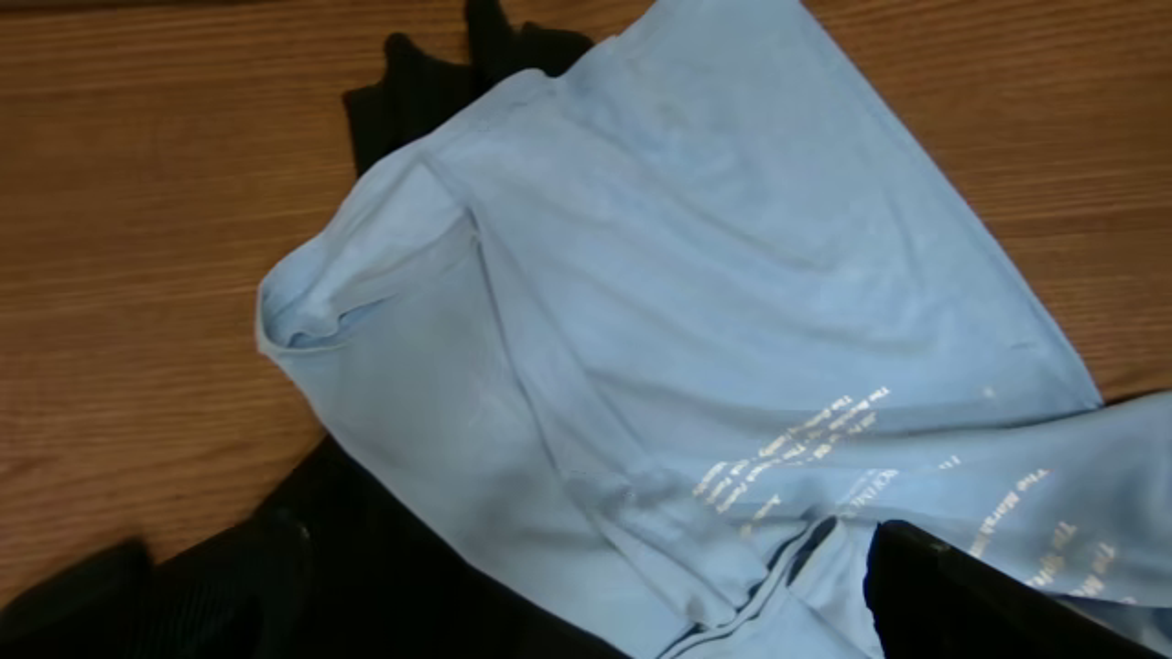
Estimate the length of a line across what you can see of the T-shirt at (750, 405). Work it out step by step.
True size ≈ 33.2 cm
Edge pixels: (540, 604), (964, 204)
Apparent size = √((964 − 540)² + (604 − 204)²) = 583 px
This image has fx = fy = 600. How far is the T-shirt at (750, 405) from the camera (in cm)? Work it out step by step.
Depth = focal length × true size ÷ apparent size = 600 × 33.2 ÷ 583 = 34.2 cm
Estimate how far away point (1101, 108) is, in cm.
36.0
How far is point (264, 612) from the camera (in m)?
0.085
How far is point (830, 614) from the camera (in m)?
0.328
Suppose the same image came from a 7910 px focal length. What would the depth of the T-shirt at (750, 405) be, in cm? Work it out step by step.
Depth = focal length × true size ÷ apparent size = 7910 × 33.2 ÷ 583 = 450.4 cm
